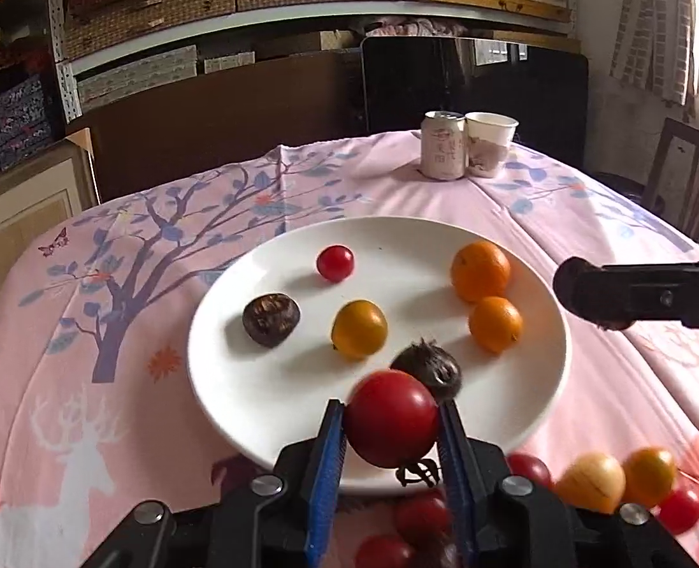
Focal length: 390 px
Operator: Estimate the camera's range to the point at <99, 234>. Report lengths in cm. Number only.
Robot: 47.8
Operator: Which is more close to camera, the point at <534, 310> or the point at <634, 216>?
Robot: point at <534, 310>
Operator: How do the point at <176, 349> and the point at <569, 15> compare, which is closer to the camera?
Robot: point at <176, 349>
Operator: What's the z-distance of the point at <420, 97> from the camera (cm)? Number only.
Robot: 114.3
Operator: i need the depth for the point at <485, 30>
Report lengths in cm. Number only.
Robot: 117.0
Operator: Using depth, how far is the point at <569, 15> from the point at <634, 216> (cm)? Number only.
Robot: 140.6
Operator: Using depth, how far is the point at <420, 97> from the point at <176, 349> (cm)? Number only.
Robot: 113.2
